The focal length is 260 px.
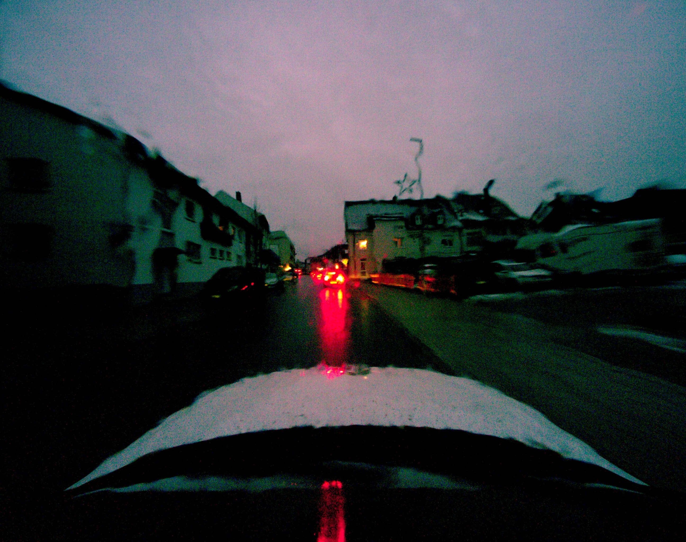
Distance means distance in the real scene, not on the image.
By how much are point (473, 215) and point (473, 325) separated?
36.3 meters

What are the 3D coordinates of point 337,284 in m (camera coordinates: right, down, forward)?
(-0.90, 1.35, 23.20)

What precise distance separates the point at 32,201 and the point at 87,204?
6.93 ft

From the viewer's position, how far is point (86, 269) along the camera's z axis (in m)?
10.9

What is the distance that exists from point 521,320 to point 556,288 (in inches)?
292

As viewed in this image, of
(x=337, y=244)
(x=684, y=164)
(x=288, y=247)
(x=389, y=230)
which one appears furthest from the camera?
(x=288, y=247)

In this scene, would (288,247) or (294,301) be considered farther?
(288,247)

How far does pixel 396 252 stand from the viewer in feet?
115

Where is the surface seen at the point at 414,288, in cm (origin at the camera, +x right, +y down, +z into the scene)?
(422, 122, 1637)

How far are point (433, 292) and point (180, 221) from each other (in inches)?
623

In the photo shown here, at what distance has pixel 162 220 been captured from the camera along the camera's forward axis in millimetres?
14891

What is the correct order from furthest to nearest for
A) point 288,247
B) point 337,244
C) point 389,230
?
point 288,247, point 337,244, point 389,230

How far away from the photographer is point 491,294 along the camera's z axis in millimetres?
11817

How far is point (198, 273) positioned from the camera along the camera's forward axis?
18300 mm

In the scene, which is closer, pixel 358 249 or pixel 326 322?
pixel 326 322

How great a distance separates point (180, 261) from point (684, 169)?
796 inches

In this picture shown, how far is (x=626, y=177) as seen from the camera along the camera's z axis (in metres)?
5.56

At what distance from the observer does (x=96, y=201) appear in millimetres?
11069

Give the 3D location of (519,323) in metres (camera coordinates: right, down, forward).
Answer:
(4.13, 1.28, 6.17)

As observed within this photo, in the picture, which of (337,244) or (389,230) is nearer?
(389,230)

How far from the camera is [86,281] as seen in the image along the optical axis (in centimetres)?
1112

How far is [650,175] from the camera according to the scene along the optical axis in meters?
5.27

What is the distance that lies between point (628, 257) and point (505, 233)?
27.3 m
